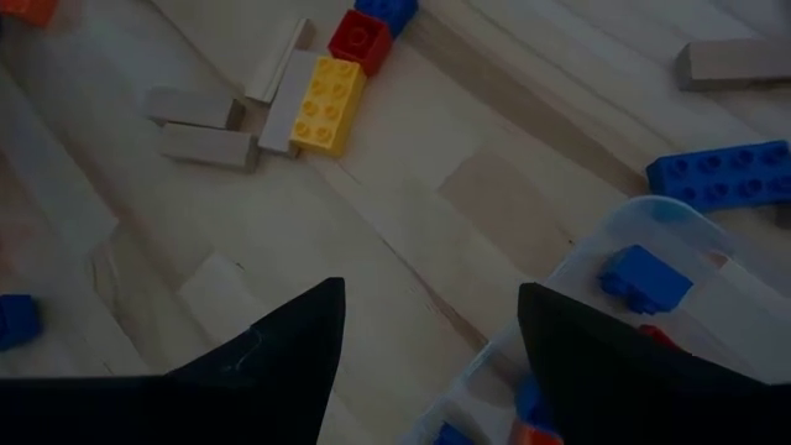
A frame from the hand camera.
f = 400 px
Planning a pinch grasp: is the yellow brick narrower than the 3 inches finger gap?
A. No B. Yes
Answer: B
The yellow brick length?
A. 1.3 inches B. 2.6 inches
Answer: B
